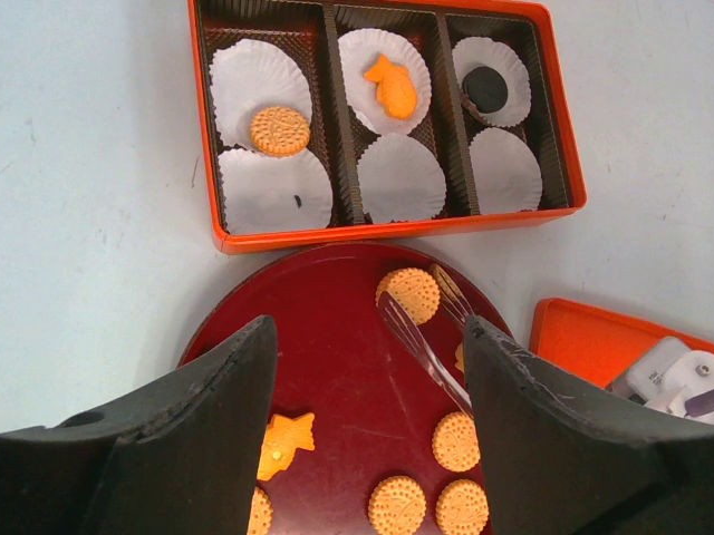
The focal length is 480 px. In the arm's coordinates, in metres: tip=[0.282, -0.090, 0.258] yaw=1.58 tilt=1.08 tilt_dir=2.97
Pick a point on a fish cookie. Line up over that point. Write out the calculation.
Fish cookie: at (391, 85)
Where the gripper would land: (272, 341)
Gap right in the picture: about 0.096 m
Gap up in the picture: about 0.227 m
Picture right, in the arm's axes = (cos(yaw), sin(yaw)) = (cos(1.58), sin(1.58)) = (-0.009, 1.000)
Picture up, in the arm's axes = (-sin(yaw), cos(yaw)) = (-1.000, -0.009)
Move = gap right * picture right + gap up * picture up = 0.096 * (-0.009, 1.000) + 0.227 * (-1.000, -0.009) = (-0.228, 0.094) m
Target = tip + move = (0.282, -0.090) + (-0.228, 0.094) = (0.054, 0.004) m
Distance to move = sqrt((-0.228)^2 + 0.094^2) = 0.247 m
Lined up before moving (within 0.02 m)? 0.247 >= 0.02, so no
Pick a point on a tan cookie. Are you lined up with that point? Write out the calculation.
Tan cookie: at (279, 130)
Where the gripper would land: (272, 341)
Gap right in the picture: about -0.002 m
Gap up in the picture: about 0.168 m
Picture right, in the arm's axes = (cos(yaw), sin(yaw)) = (cos(1.58), sin(1.58)) = (-0.009, 1.000)
Picture up, in the arm's axes = (-sin(yaw), cos(yaw)) = (-1.000, -0.009)
Move = gap right * picture right + gap up * picture up = -0.002 * (-0.009, 1.000) + 0.168 * (-1.000, -0.009) = (-0.168, -0.004) m
Target = tip + move = (0.282, -0.090) + (-0.168, -0.004) = (0.114, -0.094) m
Distance to move = sqrt((-0.168)^2 + (-0.004)^2) = 0.168 m
Lined up (within 0.02 m)? 0.168 >= 0.02, so no
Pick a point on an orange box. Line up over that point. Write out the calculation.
Orange box: at (558, 134)
Where the gripper would land: (272, 341)
Gap right in the picture: about 0.250 m
Gap up in the picture: about 0.190 m
Picture right, in the arm's axes = (cos(yaw), sin(yaw)) = (cos(1.58), sin(1.58)) = (-0.009, 1.000)
Picture up, in the arm's axes = (-sin(yaw), cos(yaw)) = (-1.000, -0.009)
Move = gap right * picture right + gap up * picture up = 0.250 * (-0.009, 1.000) + 0.190 * (-1.000, -0.009) = (-0.192, 0.248) m
Target = tip + move = (0.282, -0.090) + (-0.192, 0.248) = (0.090, 0.158) m
Distance to move = sqrt((-0.192)^2 + 0.248^2) = 0.314 m
Lined up before moving (within 0.02 m)? 0.314 >= 0.02, so no
